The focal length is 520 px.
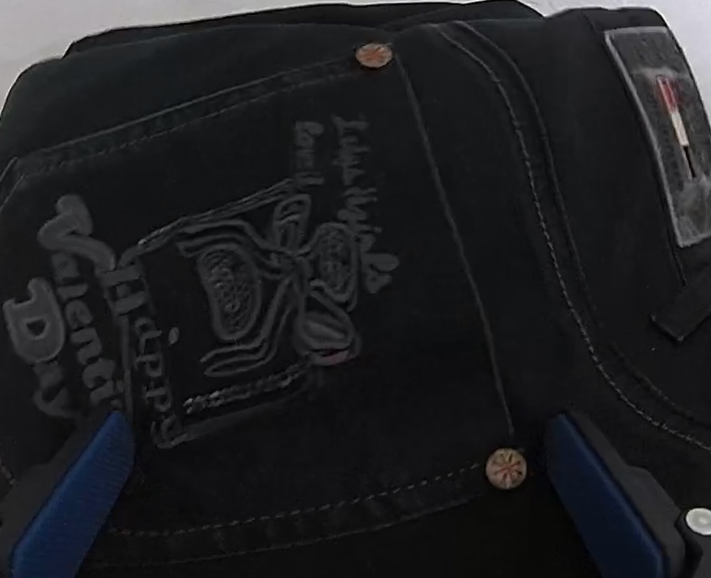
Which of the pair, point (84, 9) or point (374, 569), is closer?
point (374, 569)

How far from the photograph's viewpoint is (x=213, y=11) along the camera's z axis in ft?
0.80

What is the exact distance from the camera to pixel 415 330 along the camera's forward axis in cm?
12.1

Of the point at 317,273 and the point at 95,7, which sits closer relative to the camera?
the point at 317,273

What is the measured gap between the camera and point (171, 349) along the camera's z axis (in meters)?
0.12

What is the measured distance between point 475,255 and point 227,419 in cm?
7.2

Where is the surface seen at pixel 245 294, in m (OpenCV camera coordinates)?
(-0.026, 0.002, 0.119)

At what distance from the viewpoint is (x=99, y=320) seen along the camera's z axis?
11.6 cm

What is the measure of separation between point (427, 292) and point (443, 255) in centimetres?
1.0

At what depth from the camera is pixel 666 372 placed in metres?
0.12

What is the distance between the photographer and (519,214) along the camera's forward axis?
130 millimetres

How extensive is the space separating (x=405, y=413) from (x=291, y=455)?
2.7 centimetres

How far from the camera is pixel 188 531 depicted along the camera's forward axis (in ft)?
0.34

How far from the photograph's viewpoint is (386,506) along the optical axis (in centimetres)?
10.6

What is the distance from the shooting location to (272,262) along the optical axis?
12.2 cm

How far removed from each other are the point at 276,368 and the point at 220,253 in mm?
31

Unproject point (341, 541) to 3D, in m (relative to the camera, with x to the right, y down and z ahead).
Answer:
(-0.003, 0.055, 0.103)

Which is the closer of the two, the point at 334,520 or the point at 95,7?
the point at 334,520

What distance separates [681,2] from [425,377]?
412mm

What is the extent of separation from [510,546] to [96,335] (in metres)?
0.11

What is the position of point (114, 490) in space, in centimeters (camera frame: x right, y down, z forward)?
(-5.1, 4.4, 9.6)
